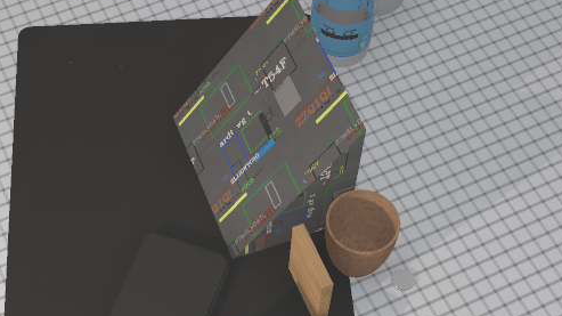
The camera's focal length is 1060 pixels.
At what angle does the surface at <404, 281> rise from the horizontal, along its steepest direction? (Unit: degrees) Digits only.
0
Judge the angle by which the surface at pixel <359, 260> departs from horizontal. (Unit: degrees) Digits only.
88
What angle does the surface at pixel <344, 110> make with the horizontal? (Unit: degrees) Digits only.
52
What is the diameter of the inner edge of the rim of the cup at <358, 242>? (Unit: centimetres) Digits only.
5.2
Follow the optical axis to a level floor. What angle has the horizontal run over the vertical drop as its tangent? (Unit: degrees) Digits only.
33
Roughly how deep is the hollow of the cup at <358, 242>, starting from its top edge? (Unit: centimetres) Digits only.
5.3
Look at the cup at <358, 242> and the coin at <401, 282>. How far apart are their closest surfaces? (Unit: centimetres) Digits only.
1.3
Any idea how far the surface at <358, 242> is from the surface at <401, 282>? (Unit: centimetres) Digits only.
4.7
